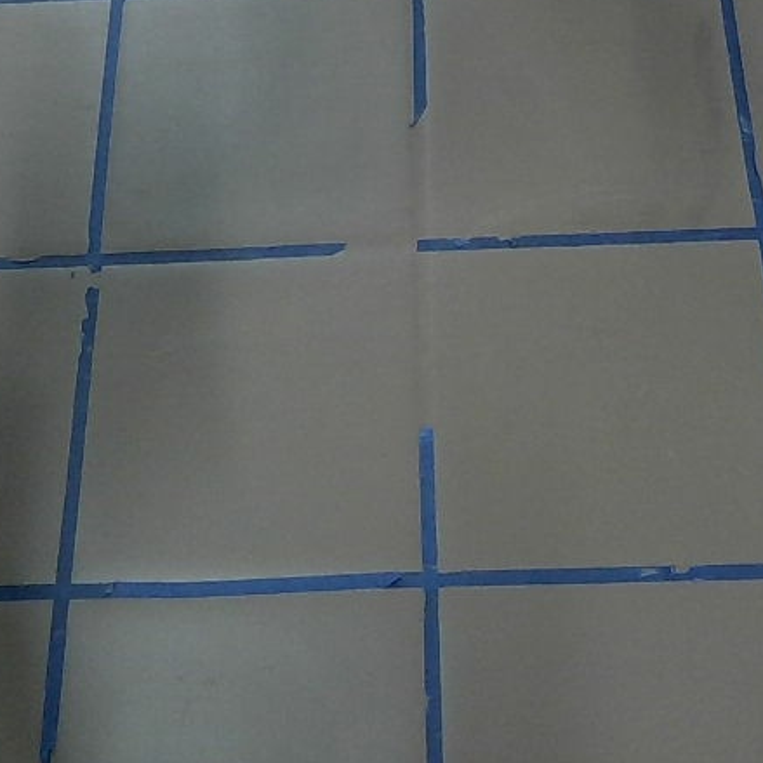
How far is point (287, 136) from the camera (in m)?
0.93
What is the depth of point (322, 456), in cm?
82.5
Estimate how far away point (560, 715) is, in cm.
74.5
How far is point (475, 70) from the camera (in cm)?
94.2
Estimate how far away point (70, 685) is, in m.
0.77
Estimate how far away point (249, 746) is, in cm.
74.7
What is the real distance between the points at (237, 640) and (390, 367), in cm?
20.7
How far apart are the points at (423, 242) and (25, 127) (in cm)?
32.8
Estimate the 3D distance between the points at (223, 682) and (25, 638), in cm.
13.3
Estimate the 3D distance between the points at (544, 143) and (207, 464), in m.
0.34
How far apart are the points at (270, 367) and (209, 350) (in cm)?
4.6
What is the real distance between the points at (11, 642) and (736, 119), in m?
0.63
